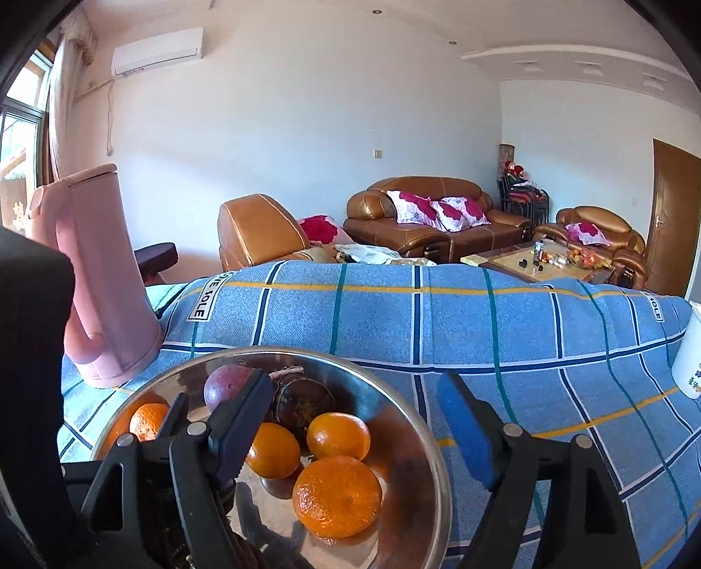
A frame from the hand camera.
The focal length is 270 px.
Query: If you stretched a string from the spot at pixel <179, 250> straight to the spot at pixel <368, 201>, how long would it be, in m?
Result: From the spot at pixel <179, 250> to the spot at pixel <368, 201> it is 1.72 m.
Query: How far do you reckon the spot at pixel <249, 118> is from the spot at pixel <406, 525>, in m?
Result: From the spot at pixel <249, 118> to the spot at pixel <406, 525> it is 2.53 m.
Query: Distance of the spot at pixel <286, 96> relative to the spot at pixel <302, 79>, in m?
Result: Measured point to point, the spot at pixel <302, 79> and the spot at pixel <286, 96> are 0.25 m apart.
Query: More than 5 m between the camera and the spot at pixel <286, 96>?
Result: No.
